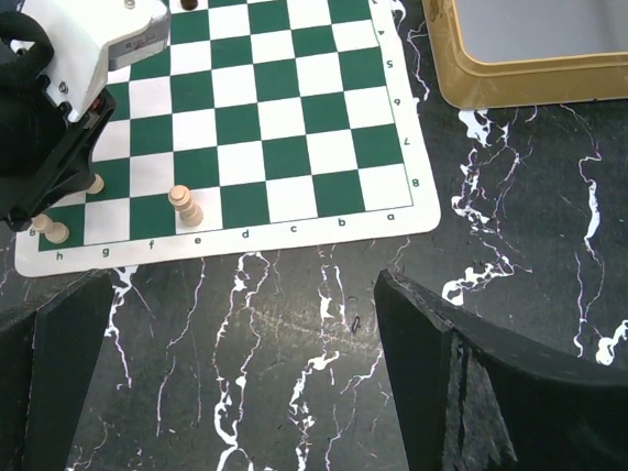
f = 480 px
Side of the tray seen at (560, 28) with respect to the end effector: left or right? Right, that's it.
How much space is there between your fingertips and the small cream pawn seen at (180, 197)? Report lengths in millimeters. That's about 193 mm.
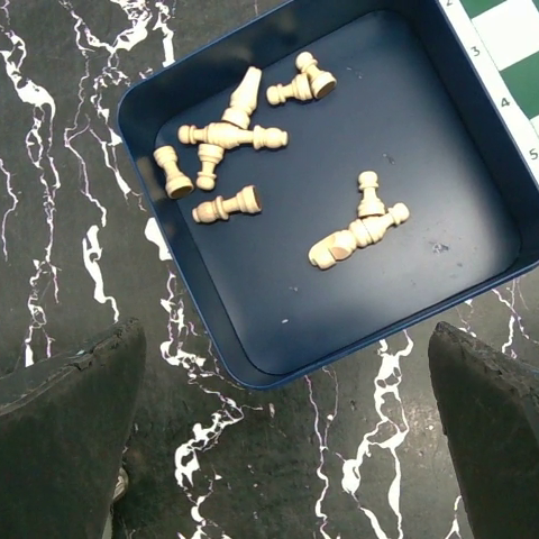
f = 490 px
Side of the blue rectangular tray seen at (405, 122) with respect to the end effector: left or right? Right, that's it.
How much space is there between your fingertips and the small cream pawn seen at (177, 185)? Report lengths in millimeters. That's about 182 mm.
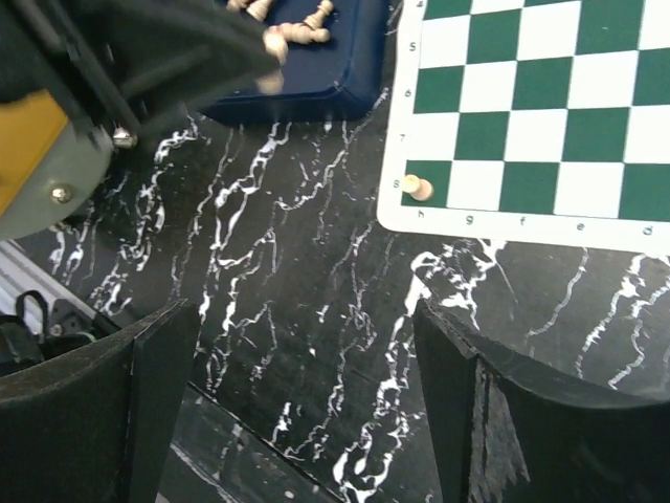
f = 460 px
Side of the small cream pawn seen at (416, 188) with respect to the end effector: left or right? Right, that's it.
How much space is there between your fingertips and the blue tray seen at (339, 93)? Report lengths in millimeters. That's about 238 mm.
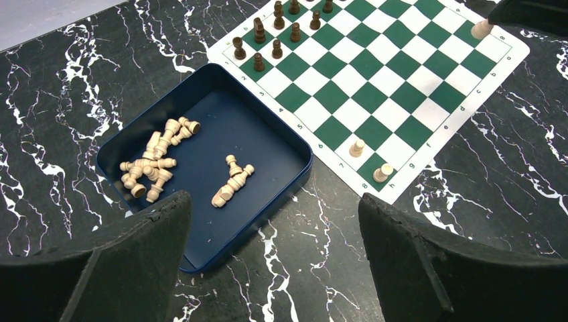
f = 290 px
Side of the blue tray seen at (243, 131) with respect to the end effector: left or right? Left, that's it.
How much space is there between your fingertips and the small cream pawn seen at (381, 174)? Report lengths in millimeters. That's about 219 mm.
